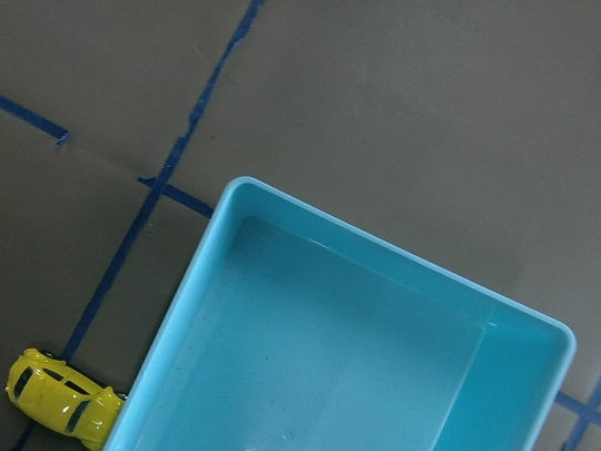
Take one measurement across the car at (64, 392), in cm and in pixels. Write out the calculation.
Physical size ≈ 4.7 cm
Edges: (46, 426), (76, 371)
Apparent size = √((76 - 46)² + (426 - 371)²) = 63 px
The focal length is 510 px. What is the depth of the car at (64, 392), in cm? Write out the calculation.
Depth = focal length · physical size / apparent size = 510 · 4.7 / 63 = 38.0 cm
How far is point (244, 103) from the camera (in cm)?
43.8
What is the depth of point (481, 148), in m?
0.435
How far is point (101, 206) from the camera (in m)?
0.436
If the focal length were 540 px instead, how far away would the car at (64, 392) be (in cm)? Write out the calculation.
Depth = focal length · physical size / apparent size = 540 · 4.7 / 63 = 40.3 cm
